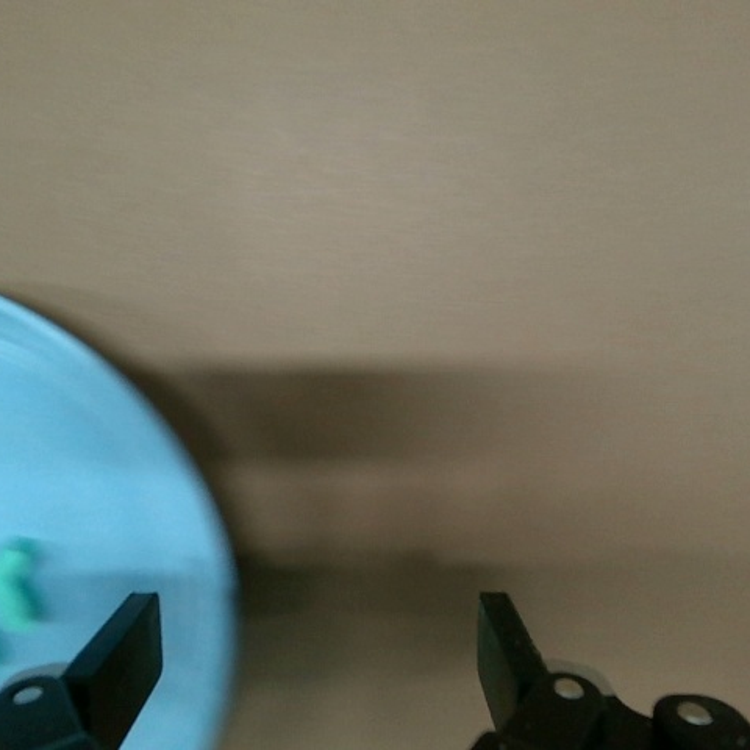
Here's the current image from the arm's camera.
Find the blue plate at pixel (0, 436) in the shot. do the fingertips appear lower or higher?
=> In the shot, the fingertips appear lower than the blue plate at pixel (0, 436).
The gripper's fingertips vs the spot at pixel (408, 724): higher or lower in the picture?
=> In the picture, the gripper's fingertips appear higher than the spot at pixel (408, 724).
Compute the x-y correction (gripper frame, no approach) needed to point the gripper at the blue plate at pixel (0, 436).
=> Move 9.6 centimetres to the left and 4.4 centimetres up.
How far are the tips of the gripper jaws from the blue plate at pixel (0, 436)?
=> It's 10.7 centimetres.
